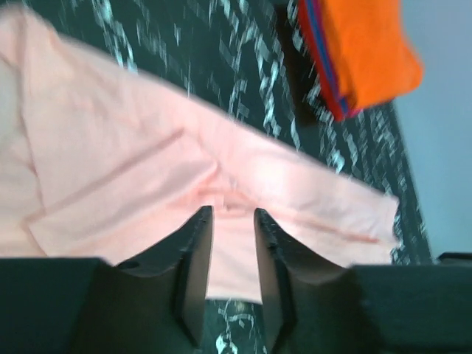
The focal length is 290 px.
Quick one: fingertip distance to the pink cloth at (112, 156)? 19.2 cm
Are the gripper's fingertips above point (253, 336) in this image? yes
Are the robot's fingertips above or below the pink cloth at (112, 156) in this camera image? below
